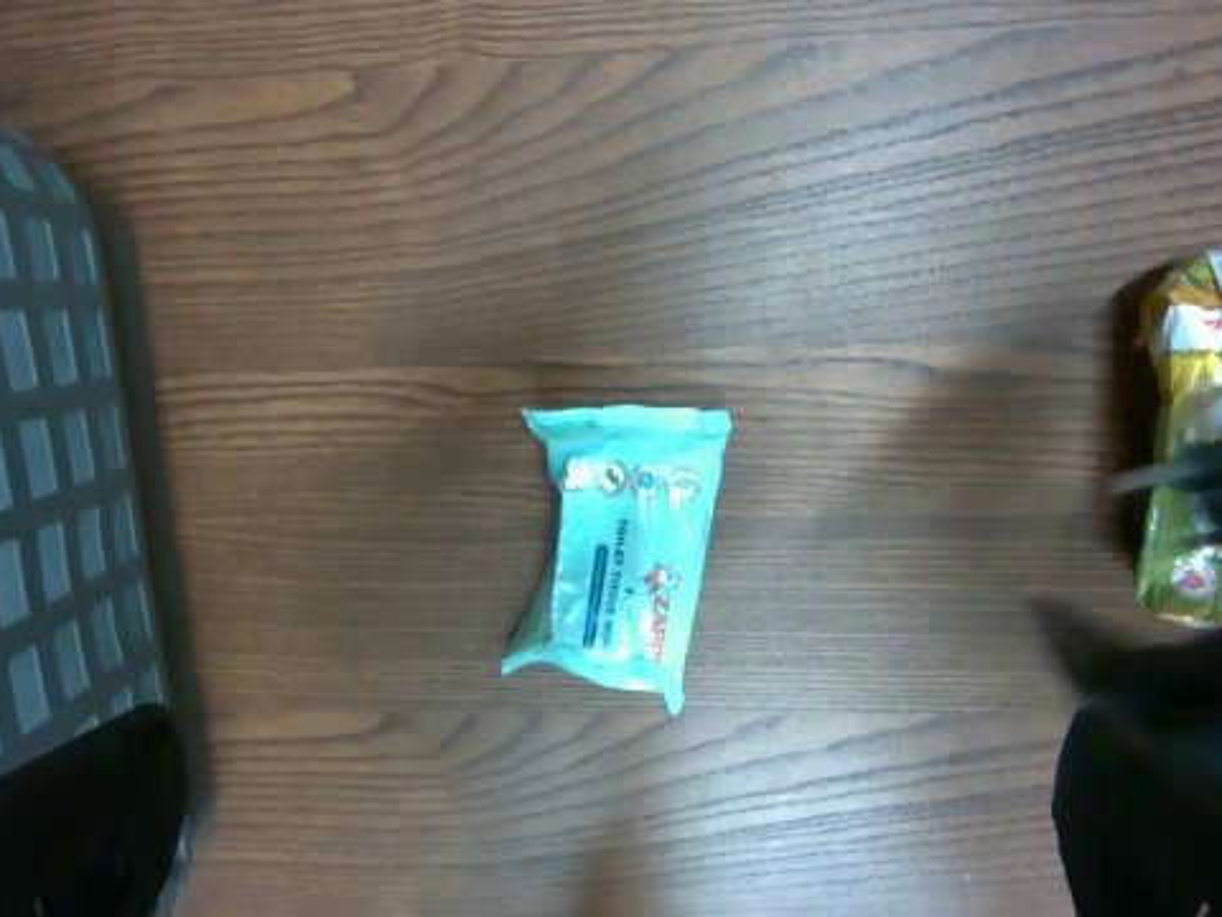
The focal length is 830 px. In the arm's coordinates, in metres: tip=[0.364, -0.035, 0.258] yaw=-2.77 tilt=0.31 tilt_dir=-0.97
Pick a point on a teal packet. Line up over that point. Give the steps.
Teal packet: pixel (635, 457)
Spot straight below the gripper: (650, 447)
Offset right in the picture ≈ -0.007 m
Offset up in the picture ≈ -0.004 m
Picture right, in the arm's axes = (cos(yaw), sin(yaw)) = (cos(-2.77), sin(-2.77)) = (-0.932, -0.363)
Picture up, in the arm's axes = (-sin(yaw), cos(yaw)) = (0.363, -0.932)
Move = offset right · picture right + offset up · picture up = -0.007 · (-0.932, -0.363) + (-0.004) · (0.363, -0.932) = (0.005, 0.006) m
Target = tip + move = (0.364, -0.035) + (0.005, 0.006) = (0.369, -0.029) m
Length of the move = √(0.005² + 0.006²) = 0.008 m
Lined up already (within 0.02 m)? 0.008 < 0.02, so yes
